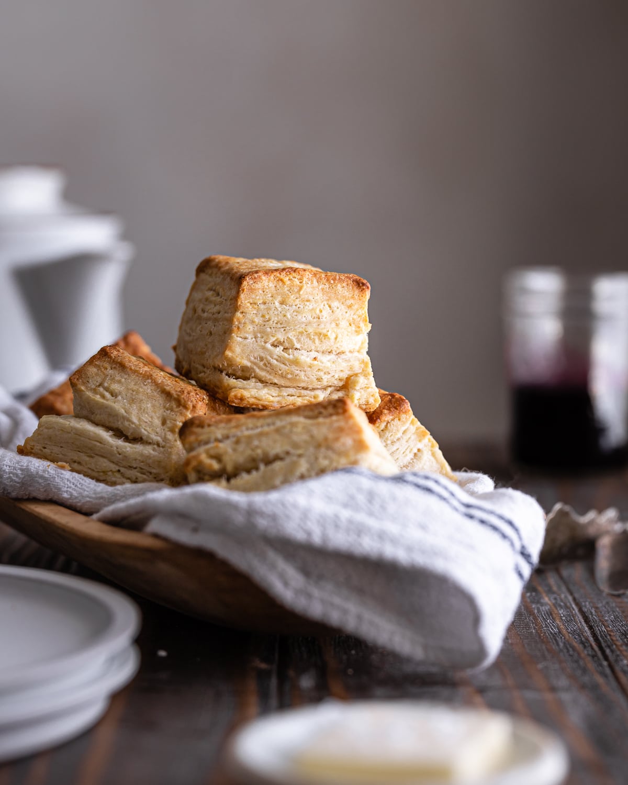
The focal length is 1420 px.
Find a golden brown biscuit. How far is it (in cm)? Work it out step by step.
Location: (281, 445)
Edge pixels: (187, 451), (378, 439)
Size in the image = sqrt((378 - 187)^2 + (451 - 439)^2) = 191 px
Physical size ≈ 6.3 cm
Depth = focal length * physical size / size in the image = 1420 * 6.3 / 191 = 46.8 cm
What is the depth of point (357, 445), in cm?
45.8
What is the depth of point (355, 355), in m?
0.535
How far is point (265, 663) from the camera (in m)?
0.461
